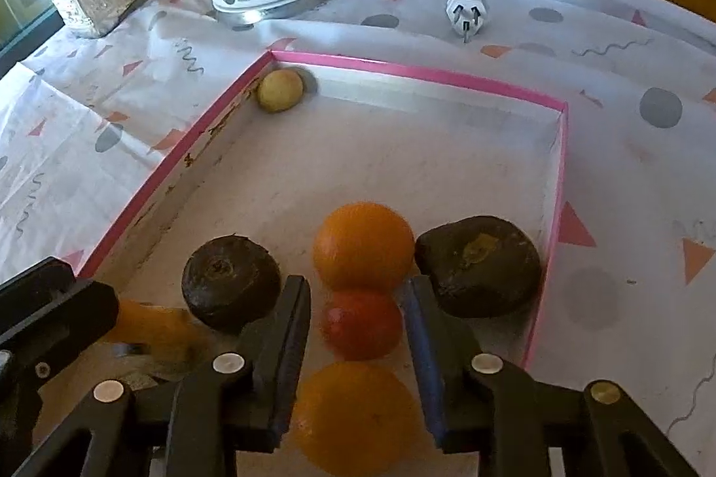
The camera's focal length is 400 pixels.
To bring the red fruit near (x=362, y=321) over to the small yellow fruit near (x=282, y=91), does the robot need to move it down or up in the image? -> up
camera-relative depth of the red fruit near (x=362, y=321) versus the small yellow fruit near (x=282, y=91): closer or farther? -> closer
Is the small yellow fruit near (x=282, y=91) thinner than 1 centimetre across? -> no
